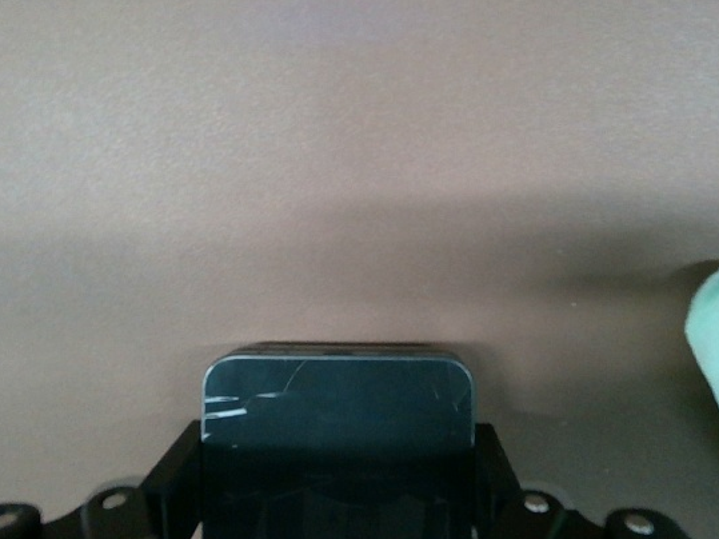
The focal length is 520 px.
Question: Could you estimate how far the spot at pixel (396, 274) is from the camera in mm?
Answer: Somewhere near 147 mm.

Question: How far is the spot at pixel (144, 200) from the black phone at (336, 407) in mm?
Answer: I'd say 80 mm.

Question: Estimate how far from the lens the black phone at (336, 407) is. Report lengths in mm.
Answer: Roughly 137 mm from the viewpoint.

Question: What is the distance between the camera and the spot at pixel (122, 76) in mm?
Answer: About 145 mm.

